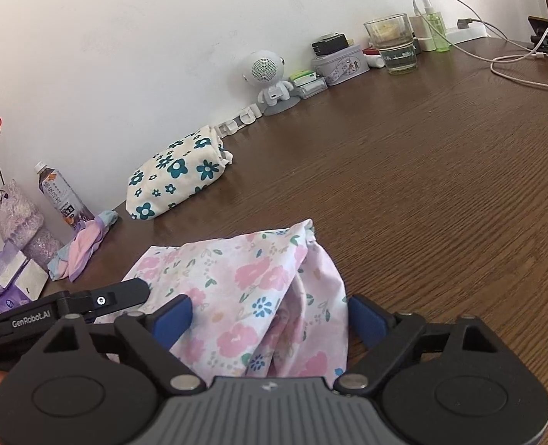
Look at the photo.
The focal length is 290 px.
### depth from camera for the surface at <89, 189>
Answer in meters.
0.590 meters

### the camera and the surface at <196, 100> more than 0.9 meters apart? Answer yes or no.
No

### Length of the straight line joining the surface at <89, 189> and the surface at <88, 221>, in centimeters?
8.1 centimeters

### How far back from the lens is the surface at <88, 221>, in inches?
22.5 inches

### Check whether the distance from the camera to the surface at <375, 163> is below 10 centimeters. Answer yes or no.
No

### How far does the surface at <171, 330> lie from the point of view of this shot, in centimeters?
11.5 centimeters

